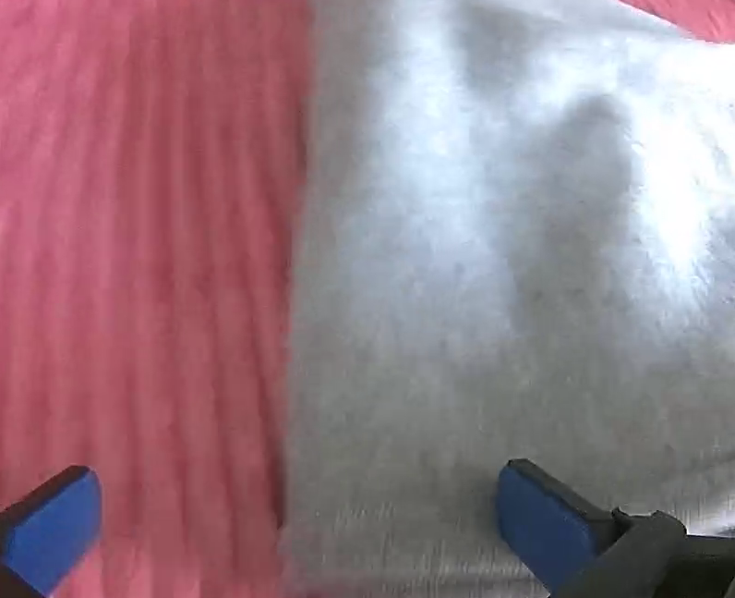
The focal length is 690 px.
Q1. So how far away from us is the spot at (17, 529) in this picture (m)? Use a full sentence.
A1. The spot at (17, 529) has a depth from the camera of 0.10 m.

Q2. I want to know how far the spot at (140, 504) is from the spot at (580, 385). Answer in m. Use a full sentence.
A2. The real-world distance between the spot at (140, 504) and the spot at (580, 385) is approximately 0.12 m.

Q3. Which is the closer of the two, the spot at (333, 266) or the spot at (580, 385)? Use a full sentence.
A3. In the depth comparison of the spot at (333, 266) and the spot at (580, 385), the closer one is the spot at (580, 385).

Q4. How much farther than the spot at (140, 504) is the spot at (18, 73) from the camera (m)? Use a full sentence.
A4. From the viewpoint, the spot at (18, 73) is farther than the spot at (140, 504) by approximately 0.10 m.

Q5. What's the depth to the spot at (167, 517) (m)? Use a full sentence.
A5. Measured from the camera, the spot at (167, 517) is 0.18 m away.

